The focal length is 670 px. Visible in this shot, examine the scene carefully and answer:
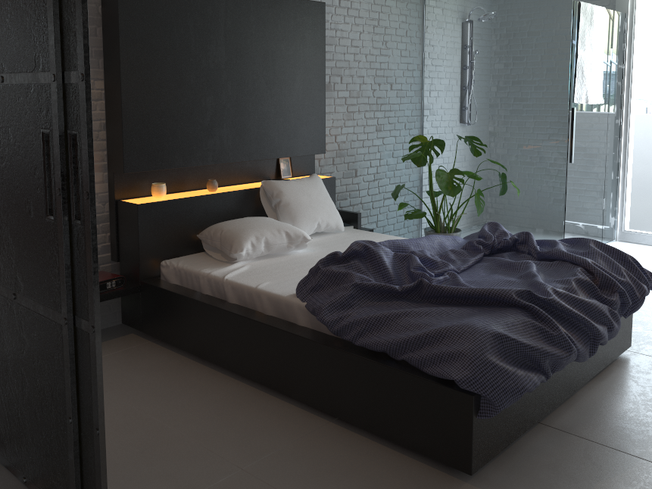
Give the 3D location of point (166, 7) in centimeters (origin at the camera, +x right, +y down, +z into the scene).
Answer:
(-93, -137, 378)

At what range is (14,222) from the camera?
88.9 inches

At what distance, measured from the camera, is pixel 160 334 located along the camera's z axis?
3.77 m

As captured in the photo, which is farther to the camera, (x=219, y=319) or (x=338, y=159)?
(x=338, y=159)

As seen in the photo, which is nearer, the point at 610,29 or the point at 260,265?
the point at 260,265

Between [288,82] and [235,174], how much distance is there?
2.45 ft

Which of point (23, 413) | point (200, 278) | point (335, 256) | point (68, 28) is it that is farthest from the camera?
point (200, 278)

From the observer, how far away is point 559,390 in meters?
3.00

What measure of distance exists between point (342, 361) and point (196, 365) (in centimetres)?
101

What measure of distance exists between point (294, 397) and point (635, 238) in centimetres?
439

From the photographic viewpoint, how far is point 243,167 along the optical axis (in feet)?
14.9

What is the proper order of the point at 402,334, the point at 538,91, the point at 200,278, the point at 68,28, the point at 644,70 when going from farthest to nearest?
1. the point at 644,70
2. the point at 538,91
3. the point at 200,278
4. the point at 402,334
5. the point at 68,28

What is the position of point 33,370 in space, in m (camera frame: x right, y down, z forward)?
(-0.98, 0.42, 2.31)

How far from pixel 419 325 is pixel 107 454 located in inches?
51.5

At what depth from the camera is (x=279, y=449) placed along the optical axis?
8.99 feet

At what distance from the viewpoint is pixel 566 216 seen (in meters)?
5.40

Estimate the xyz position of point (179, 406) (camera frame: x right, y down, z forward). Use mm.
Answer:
(-656, 716, 3095)

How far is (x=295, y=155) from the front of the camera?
4.74 m

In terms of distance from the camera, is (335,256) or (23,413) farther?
(335,256)

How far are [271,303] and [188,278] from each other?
2.18 ft

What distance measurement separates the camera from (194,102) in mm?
4033

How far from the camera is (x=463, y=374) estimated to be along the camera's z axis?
2.43 m

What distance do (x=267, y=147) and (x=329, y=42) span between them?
3.75 ft
